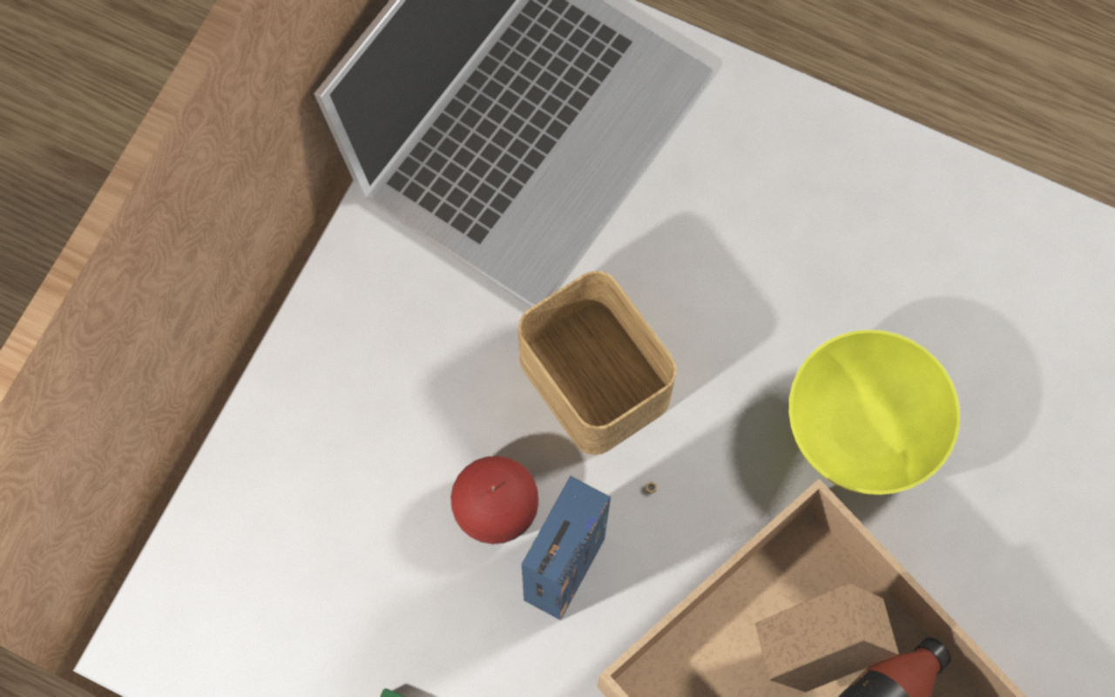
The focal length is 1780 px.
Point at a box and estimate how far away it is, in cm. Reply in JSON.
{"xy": [826, 638], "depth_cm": 148.9}
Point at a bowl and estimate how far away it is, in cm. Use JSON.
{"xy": [874, 412], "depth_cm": 166.4}
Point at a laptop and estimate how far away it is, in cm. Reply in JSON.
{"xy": [506, 125], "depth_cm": 174.4}
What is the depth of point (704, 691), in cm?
158.3
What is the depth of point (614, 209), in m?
1.725
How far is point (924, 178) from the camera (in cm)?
174.3
